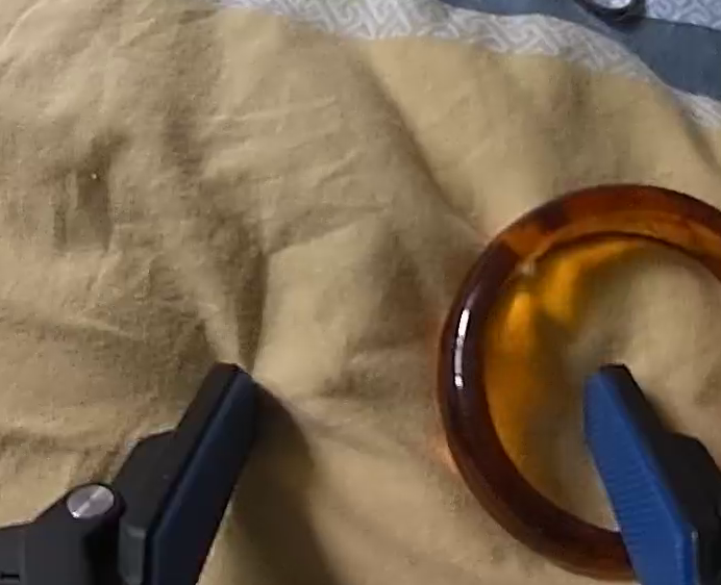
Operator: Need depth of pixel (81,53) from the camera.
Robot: roughly 5 inches
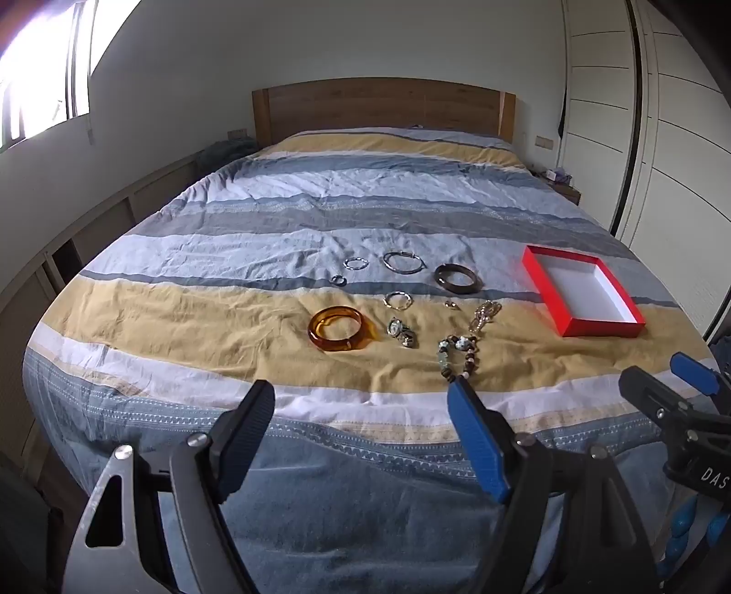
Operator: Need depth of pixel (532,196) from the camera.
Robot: roughly 34 inches
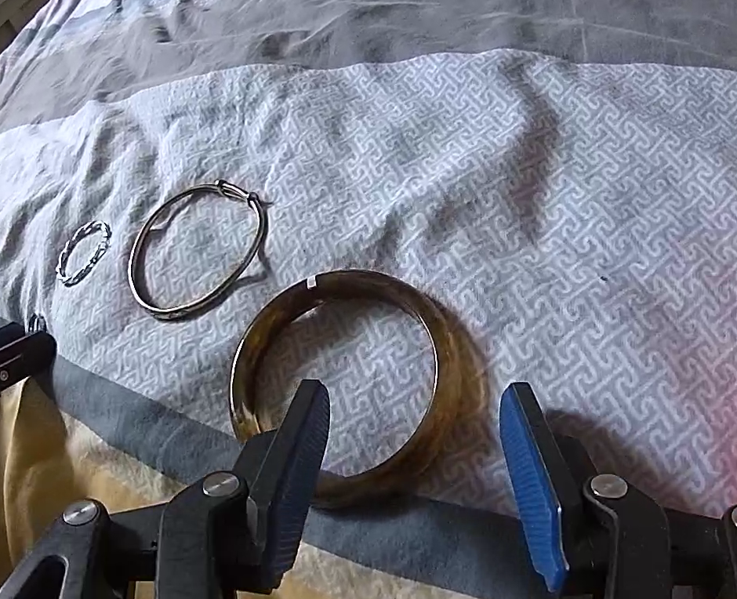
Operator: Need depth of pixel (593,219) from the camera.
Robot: roughly 6 inches
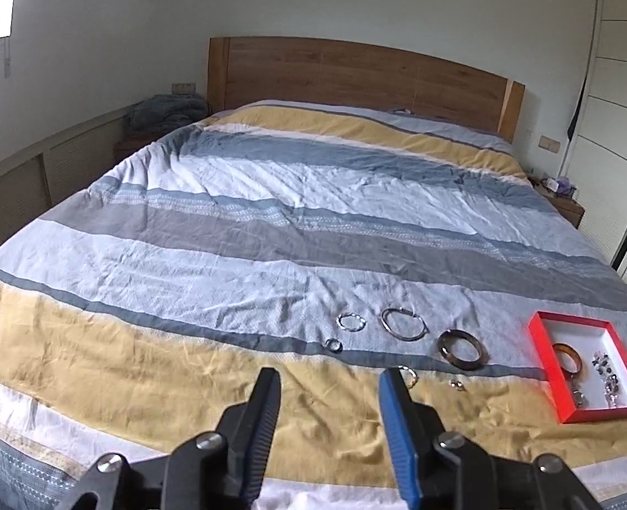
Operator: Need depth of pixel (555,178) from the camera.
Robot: roughly 68 inches
